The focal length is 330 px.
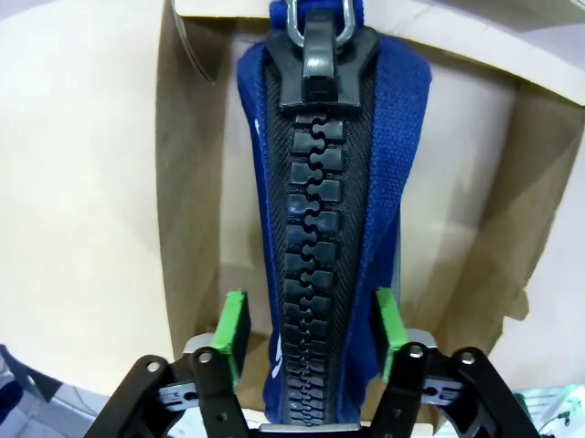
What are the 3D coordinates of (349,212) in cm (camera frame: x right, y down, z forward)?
(1.5, -0.4, 8.5)

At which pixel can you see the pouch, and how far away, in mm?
(321, 182), 82 mm

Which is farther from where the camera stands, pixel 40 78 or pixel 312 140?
pixel 40 78

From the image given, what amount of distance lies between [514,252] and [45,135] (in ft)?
0.82

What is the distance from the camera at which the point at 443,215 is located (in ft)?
0.69

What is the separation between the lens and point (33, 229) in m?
0.14

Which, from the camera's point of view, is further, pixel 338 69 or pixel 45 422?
pixel 45 422

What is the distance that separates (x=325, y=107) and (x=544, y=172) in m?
0.13

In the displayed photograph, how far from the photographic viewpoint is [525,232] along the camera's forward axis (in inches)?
5.84

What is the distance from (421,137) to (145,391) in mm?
193

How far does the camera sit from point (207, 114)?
17.2 cm

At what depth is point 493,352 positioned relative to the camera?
162mm

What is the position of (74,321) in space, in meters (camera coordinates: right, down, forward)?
(-0.134, 0.058, 0.169)

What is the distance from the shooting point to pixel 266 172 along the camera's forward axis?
0.285 ft

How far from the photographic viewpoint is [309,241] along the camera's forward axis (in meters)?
0.09

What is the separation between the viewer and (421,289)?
23.7 centimetres

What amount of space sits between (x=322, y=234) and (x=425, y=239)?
158 millimetres
